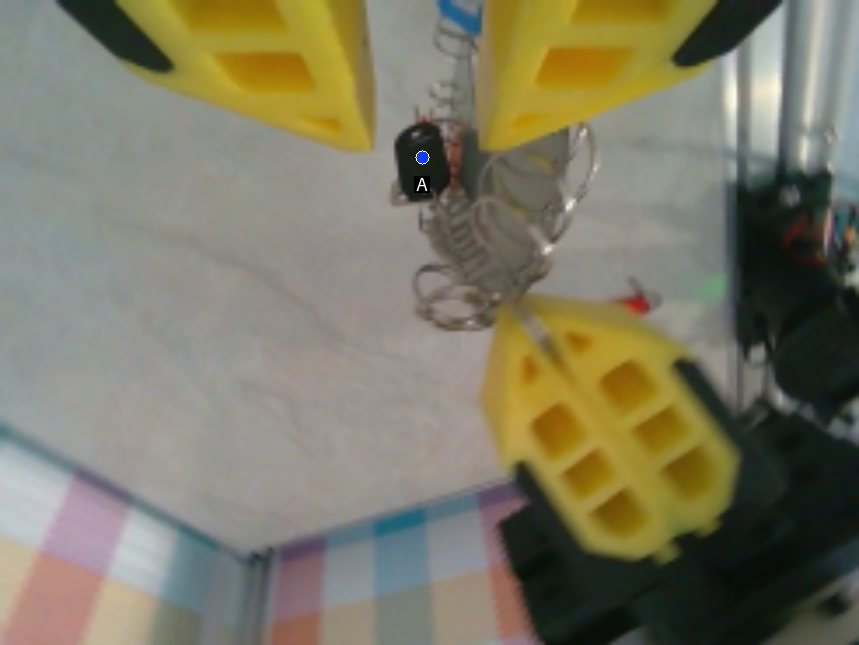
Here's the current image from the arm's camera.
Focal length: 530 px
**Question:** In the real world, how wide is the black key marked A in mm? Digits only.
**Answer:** 13

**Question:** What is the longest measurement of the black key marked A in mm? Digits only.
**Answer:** 19

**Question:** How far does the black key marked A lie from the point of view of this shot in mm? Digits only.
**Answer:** 133

